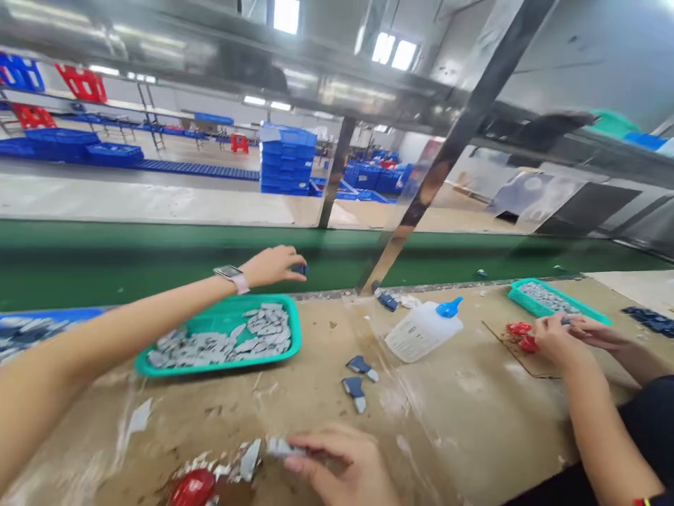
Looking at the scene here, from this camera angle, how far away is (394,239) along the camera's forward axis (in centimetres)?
40.9

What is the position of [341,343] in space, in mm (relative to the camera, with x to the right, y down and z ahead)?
(9, 229, 421)

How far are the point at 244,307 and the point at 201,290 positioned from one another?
6.72 inches

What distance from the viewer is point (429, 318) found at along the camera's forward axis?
34.2 cm

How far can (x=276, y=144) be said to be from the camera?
1729mm

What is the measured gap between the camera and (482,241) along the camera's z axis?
128.3cm

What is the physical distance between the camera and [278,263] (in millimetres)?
400

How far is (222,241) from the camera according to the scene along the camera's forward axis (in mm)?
700

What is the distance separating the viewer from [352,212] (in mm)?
1081

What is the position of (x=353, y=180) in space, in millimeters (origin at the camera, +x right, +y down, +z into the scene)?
(271, -1523, 3602)

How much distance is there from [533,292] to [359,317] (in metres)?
0.578

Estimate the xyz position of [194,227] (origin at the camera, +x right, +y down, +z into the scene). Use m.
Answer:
(-0.464, -0.108, 0.734)

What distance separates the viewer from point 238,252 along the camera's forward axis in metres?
0.689

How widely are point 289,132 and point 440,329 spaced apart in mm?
1874

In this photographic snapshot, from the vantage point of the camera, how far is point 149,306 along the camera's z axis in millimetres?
250

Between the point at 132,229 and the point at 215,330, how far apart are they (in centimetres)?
56.7
